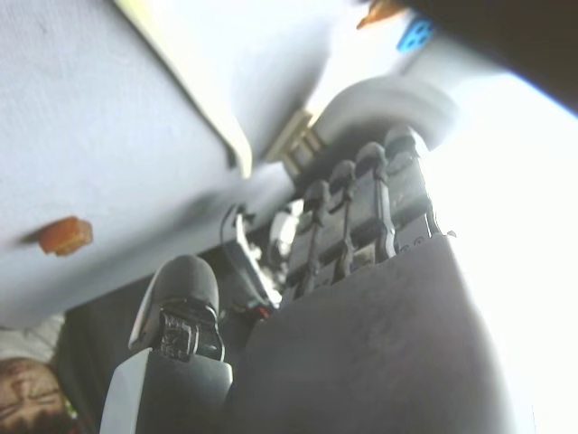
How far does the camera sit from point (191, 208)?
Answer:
49.1 centimeters
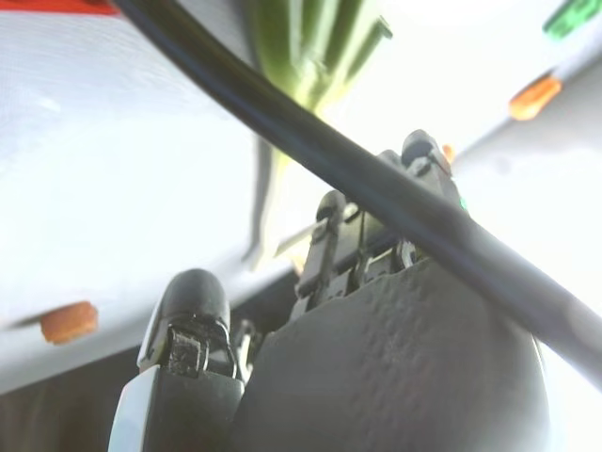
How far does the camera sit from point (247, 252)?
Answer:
42.5 centimeters
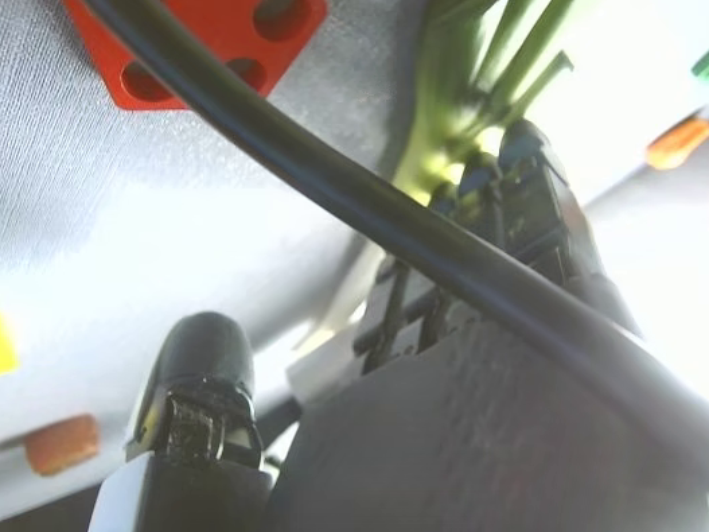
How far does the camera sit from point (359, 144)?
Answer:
16.9 centimeters
